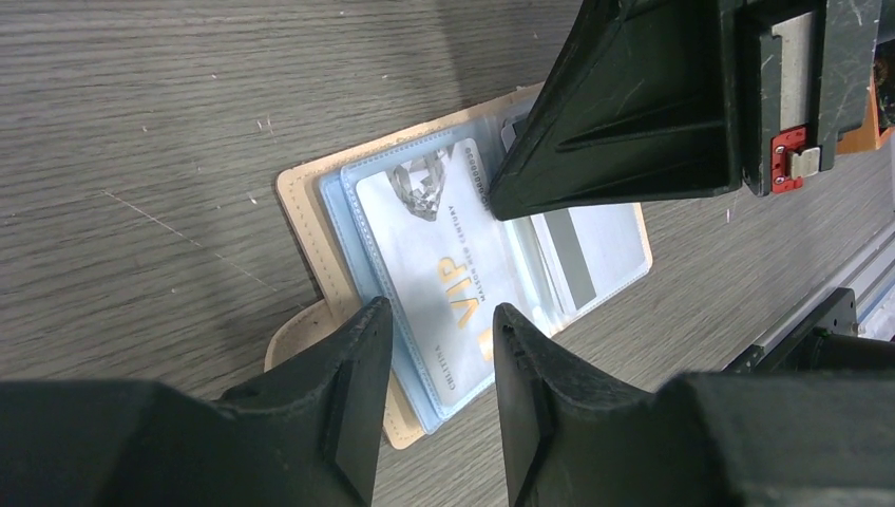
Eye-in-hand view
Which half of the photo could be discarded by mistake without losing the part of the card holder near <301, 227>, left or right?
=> Right.
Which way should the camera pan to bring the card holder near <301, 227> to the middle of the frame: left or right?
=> Left.
